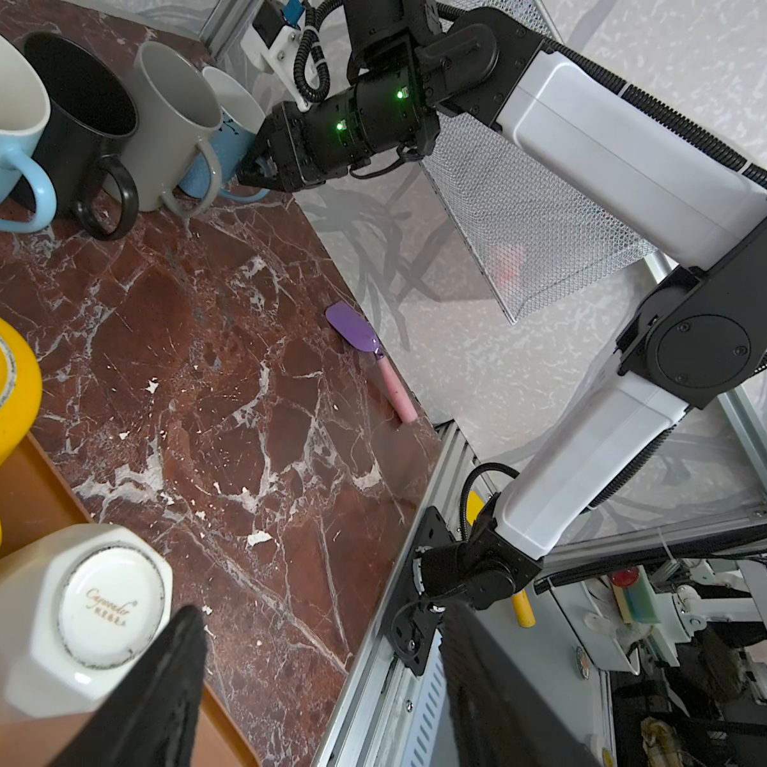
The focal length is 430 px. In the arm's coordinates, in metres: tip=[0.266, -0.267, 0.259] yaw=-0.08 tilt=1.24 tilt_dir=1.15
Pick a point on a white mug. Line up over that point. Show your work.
White mug: pixel (60, 613)
Going straight down, the gripper lands at: (88, 675)
Gap right in the picture ≈ -0.018 m
Gap up in the picture ≈ 0.019 m
Picture right, in the arm's axes = (cos(yaw), sin(yaw)) = (cos(-0.08), sin(-0.08)) = (0.997, -0.080)
Picture up, in the arm's axes = (-sin(yaw), cos(yaw)) = (0.080, 0.997)
Move = gap right * picture right + gap up * picture up = -0.018 * (0.997, -0.080) + 0.019 * (0.080, 0.997) = (-0.016, 0.020) m
Goal = tip + move = (0.266, -0.267) + (-0.016, 0.020) = (0.250, -0.247) m
Length of the move = sqrt((-0.016)^2 + 0.020^2) = 0.026 m
Lined up to begin with (within 0.02 m)? 0.026 >= 0.02, so no
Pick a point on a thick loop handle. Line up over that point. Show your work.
Thick loop handle: pixel (13, 158)
Going straight down, the gripper lands at: (88, 675)
Gap right in the picture ≈ -0.114 m
Gap up in the picture ≈ 0.244 m
Picture right, in the arm's axes = (cos(yaw), sin(yaw)) = (cos(-0.08), sin(-0.08)) = (0.997, -0.080)
Picture up, in the arm's axes = (-sin(yaw), cos(yaw)) = (0.080, 0.997)
Move = gap right * picture right + gap up * picture up = -0.114 * (0.997, -0.080) + 0.244 * (0.080, 0.997) = (-0.094, 0.252) m
Goal = tip + move = (0.266, -0.267) + (-0.094, 0.252) = (0.172, -0.015) m
Length of the move = sqrt((-0.094)^2 + 0.252^2) = 0.269 m
Lined up to begin with (within 0.02 m)? 0.269 >= 0.02, so no
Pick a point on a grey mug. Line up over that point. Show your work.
Grey mug: pixel (162, 137)
Going straight down, the gripper lands at: (88, 675)
Gap right in the picture ≈ -0.045 m (measured parallel to the ground, though from here the point appears right of the landing spot)
Gap up in the picture ≈ 0.365 m
Picture right, in the arm's axes = (cos(yaw), sin(yaw)) = (cos(-0.08), sin(-0.08)) = (0.997, -0.080)
Picture up, in the arm's axes = (-sin(yaw), cos(yaw)) = (0.080, 0.997)
Move = gap right * picture right + gap up * picture up = -0.045 * (0.997, -0.080) + 0.365 * (0.080, 0.997) = (-0.016, 0.368) m
Goal = tip + move = (0.266, -0.267) + (-0.016, 0.368) = (0.250, 0.101) m
Length of the move = sqrt((-0.016)^2 + 0.368^2) = 0.368 m
Lined up to begin with (within 0.02 m)? 0.368 >= 0.02, so no
